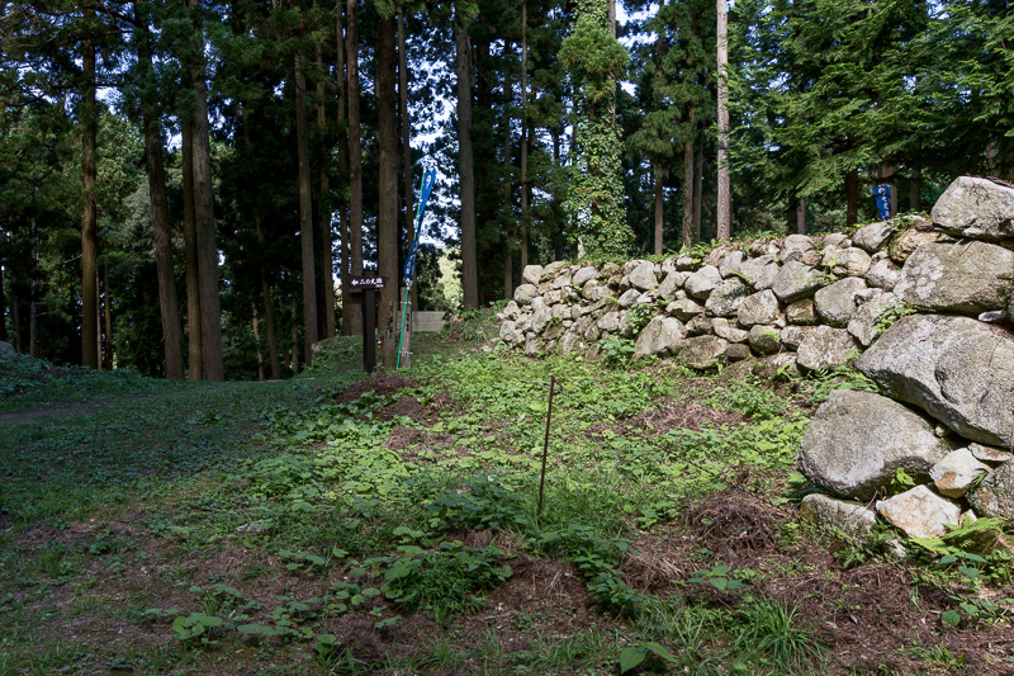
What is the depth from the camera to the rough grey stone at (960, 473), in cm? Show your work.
Edge pixels: (938, 490), (974, 456)
Actual size across the view: about 23.7 cm
Apparent size = sqrt((974 - 938)^2 + (490 - 456)^2) = 50 px
Focal length: about 660 px
Distance = focal length * actual size / apparent size = 660 * 23.7 / 50 = 312.8 cm
